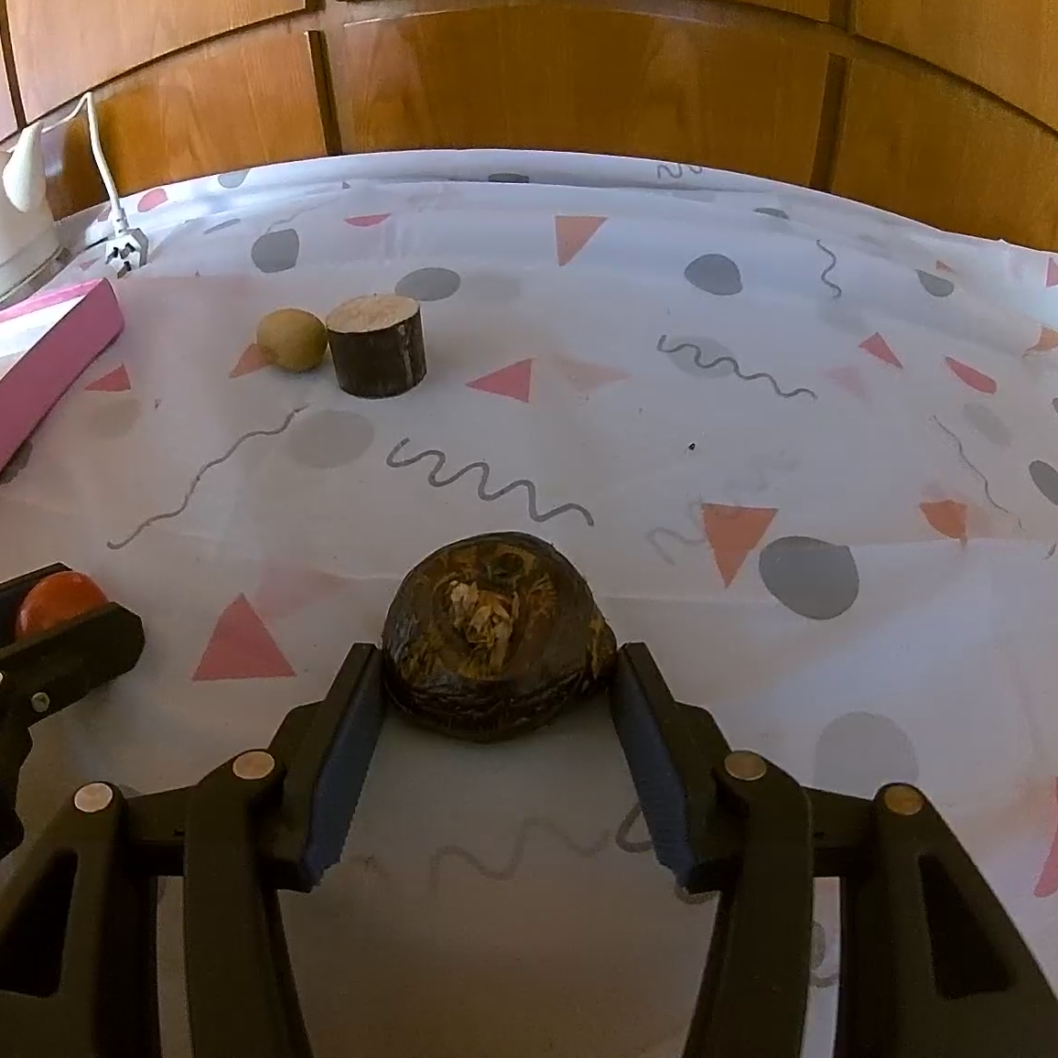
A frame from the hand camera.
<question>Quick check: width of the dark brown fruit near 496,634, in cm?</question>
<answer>4.6cm</answer>
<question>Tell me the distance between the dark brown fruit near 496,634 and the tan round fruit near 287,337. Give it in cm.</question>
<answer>15.0cm</answer>
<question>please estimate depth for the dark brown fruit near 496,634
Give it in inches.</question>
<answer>4.1in</answer>
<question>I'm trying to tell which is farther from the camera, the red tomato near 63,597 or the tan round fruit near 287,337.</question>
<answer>The tan round fruit</answer>
